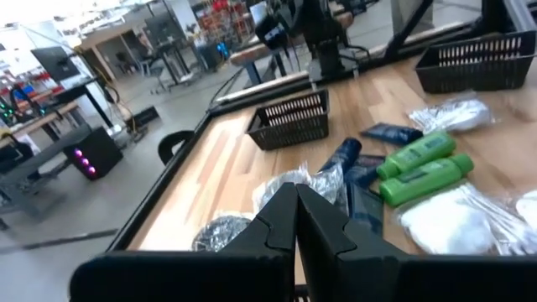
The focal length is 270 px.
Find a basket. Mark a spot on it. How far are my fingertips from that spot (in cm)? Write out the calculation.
Where the fingertips would meet: pixel (295, 201), depth: about 11.0 cm
Basket: pixel (288, 122), depth: about 46.5 cm
Forward = object depth - fingertip depth = 46.5 - 11.0 = 35.5 cm
Right of the fingertips: about 2.0 cm
Down from the fingertips: about -7.1 cm
Straight-line distance = sqrt(forward^2 + right^2 + down^2) = sqrt(35.5^2 + 2.0^2 + (-7.1)^2) = 36.3 cm
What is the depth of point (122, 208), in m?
2.47
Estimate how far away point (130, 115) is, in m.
4.57
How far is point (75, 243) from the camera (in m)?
2.21
